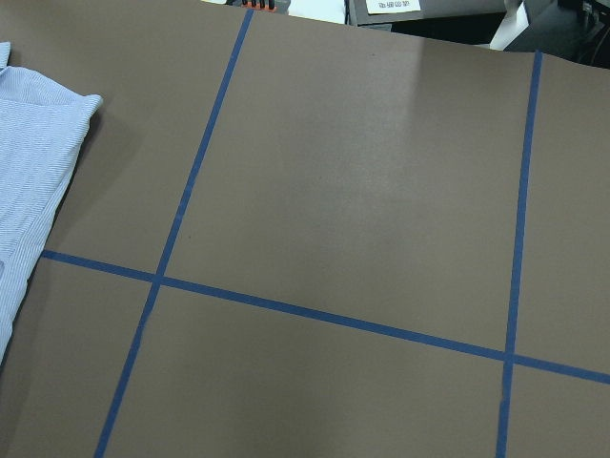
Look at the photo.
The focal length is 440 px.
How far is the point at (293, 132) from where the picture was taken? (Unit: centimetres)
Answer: ~56.5 cm
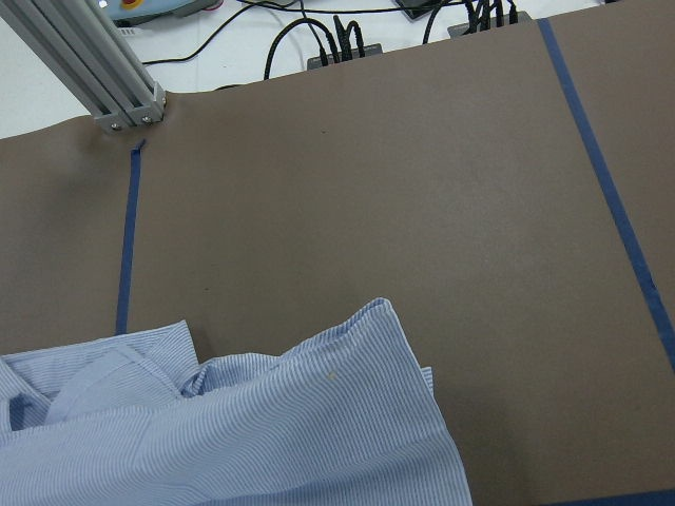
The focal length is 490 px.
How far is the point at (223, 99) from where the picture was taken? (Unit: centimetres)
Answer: ~48.3 cm
